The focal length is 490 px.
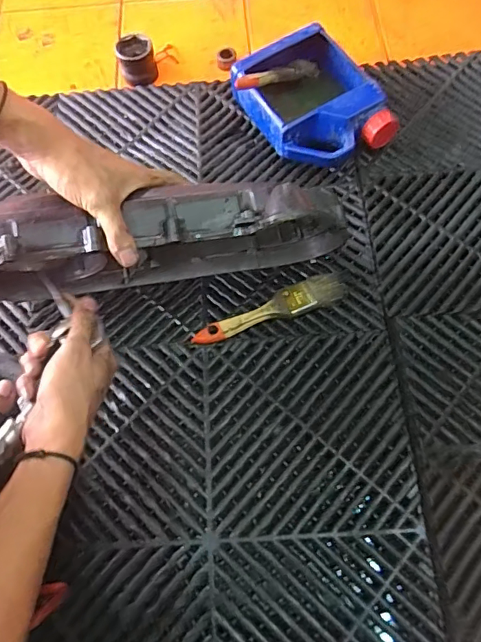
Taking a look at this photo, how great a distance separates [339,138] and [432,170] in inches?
5.10

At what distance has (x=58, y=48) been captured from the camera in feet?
2.487

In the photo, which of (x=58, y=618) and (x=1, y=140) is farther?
(x=58, y=618)

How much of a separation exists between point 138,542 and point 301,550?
0.155 metres

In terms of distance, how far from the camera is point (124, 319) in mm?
572

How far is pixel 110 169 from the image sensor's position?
0.440 m

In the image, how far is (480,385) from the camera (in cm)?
51.6

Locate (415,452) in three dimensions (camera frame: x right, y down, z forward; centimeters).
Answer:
(17.4, 13.1, 49.0)

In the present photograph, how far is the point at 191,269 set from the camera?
22.83 inches

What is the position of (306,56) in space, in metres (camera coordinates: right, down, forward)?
(0.088, -0.353, 0.656)

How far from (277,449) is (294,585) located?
124 mm

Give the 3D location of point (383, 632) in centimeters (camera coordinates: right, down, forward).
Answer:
(12.7, 27.6, 43.7)

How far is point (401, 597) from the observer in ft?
1.457

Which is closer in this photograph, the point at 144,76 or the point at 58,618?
the point at 58,618

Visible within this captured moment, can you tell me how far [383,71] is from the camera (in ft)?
2.237

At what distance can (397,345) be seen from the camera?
0.537 meters

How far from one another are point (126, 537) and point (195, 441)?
11.0 cm

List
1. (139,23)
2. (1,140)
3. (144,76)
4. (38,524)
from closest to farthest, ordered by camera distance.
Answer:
(38,524) → (1,140) → (144,76) → (139,23)

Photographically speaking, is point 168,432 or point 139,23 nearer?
point 168,432

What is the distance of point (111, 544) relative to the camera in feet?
1.546

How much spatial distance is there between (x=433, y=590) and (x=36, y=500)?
1.153 feet

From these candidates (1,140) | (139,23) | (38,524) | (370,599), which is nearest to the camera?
(38,524)

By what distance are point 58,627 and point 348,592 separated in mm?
267
